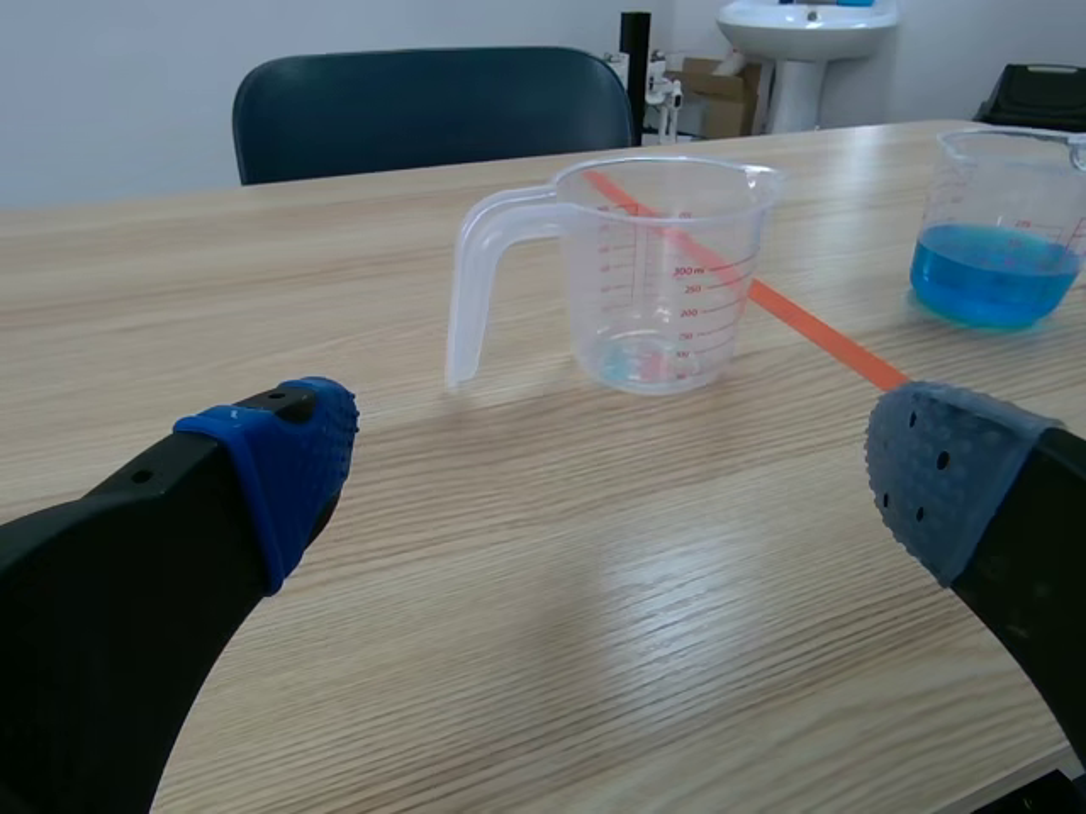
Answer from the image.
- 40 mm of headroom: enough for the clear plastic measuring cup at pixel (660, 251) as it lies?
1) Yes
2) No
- 2)
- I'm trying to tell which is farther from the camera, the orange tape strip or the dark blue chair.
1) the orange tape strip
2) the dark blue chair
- 2)
